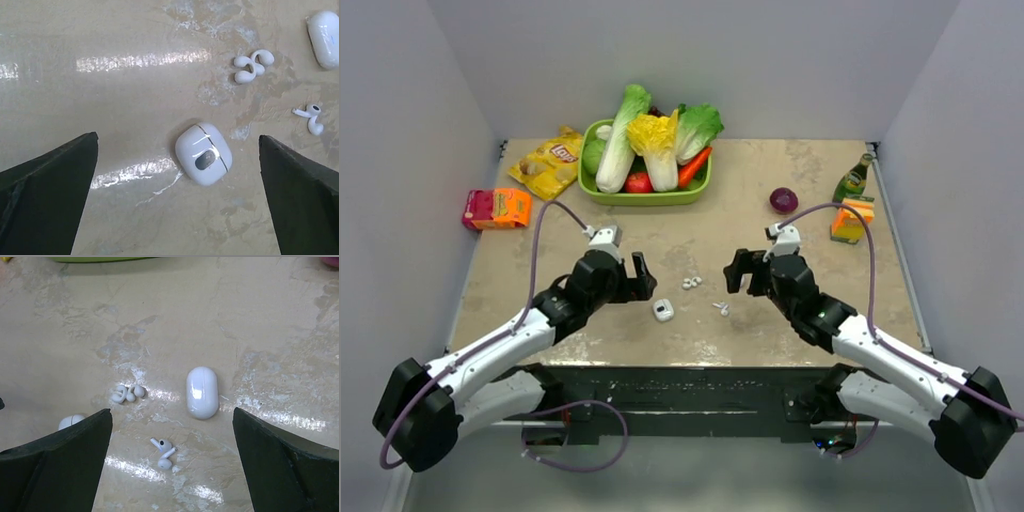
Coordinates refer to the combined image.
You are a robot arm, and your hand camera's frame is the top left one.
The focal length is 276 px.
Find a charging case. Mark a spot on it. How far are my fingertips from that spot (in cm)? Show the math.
Where the fingertips would meet: at (176, 139), depth ≈ 14.8 cm
Charging case: at (204, 154), depth ≈ 23.8 cm
Ahead = object depth - fingertip depth = 23.8 - 14.8 = 9.0 cm
Right of the fingertips ≈ 1.9 cm
Down from the fingertips ≈ 2.8 cm
Straight-line distance = √(ahead² + right² + down²) = √(9.0² + 1.9² + 2.8²) = 9.6 cm
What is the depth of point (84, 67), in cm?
22.4
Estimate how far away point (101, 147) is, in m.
0.23
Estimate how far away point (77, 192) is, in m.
0.12
